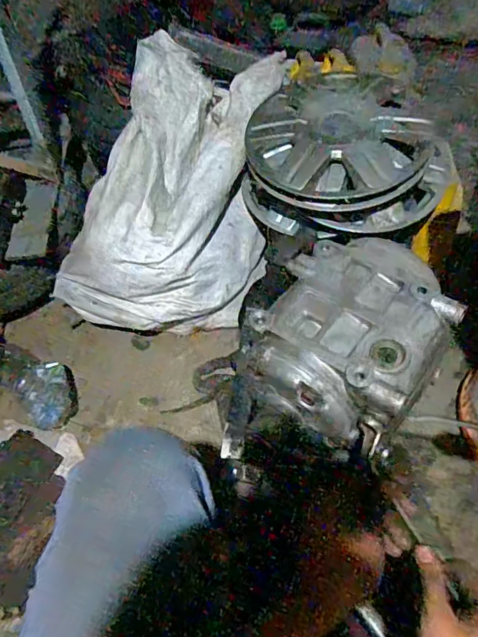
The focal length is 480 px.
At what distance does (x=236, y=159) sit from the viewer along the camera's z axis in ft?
3.175

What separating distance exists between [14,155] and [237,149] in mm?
473

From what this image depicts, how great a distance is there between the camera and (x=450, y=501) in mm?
873

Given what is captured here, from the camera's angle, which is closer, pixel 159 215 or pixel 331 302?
pixel 331 302

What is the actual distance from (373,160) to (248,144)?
0.244m

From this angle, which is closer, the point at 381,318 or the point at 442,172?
the point at 381,318

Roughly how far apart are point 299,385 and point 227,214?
0.666 meters

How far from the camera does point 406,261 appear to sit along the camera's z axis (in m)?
0.501

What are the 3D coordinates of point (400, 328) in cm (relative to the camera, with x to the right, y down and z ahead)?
(15.2, 0.9, 44.9)

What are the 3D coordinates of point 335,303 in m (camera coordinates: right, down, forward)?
(0.096, -0.015, 0.471)

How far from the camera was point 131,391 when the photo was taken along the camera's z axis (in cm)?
114.4

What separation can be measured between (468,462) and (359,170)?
57.7 centimetres

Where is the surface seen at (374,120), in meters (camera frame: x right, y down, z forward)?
(0.248, -0.362, 0.870)

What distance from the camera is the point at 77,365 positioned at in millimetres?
1139

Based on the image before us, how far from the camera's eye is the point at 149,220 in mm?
923

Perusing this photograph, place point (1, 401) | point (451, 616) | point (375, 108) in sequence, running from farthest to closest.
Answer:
1. point (1, 401)
2. point (375, 108)
3. point (451, 616)

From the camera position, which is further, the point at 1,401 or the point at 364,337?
the point at 1,401

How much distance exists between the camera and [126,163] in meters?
0.964

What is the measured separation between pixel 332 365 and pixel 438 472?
605 millimetres

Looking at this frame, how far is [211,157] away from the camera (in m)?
0.948

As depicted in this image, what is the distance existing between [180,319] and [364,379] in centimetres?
66.3

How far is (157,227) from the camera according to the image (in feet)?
3.052

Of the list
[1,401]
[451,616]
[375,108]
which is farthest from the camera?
[1,401]
